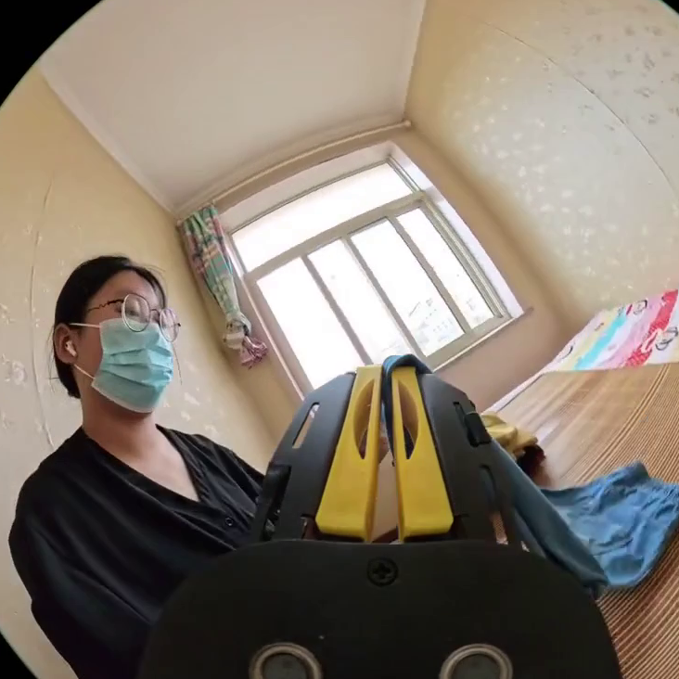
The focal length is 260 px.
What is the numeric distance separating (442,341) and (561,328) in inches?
37.63

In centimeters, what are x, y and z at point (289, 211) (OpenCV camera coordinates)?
(-47.4, -115.9, 224.0)

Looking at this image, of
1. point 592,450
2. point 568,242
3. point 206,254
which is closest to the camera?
point 592,450

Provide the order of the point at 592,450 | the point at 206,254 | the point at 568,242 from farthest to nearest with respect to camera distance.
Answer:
1. the point at 206,254
2. the point at 568,242
3. the point at 592,450

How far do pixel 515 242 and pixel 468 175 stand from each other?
668 millimetres

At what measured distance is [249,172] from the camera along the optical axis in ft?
6.629

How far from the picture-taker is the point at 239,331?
1.684 meters

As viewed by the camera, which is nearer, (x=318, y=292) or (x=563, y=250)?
(x=563, y=250)

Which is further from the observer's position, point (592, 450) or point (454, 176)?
point (454, 176)

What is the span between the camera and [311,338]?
6.263ft

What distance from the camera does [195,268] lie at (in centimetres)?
186.8

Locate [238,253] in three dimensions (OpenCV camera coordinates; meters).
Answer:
(-0.889, -0.752, 2.182)

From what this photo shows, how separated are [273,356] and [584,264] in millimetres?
2149

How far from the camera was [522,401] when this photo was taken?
96.5cm

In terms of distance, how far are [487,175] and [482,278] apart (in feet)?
2.698

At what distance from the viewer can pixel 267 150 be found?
6.498ft

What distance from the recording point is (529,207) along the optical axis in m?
1.370

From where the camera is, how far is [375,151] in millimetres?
2091

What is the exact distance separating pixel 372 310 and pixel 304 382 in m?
0.711

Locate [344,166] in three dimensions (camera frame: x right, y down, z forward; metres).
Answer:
(-0.009, -1.591, 2.151)

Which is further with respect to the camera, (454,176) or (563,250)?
(454,176)

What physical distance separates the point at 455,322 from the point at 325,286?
3.358 feet

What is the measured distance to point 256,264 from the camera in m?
2.153
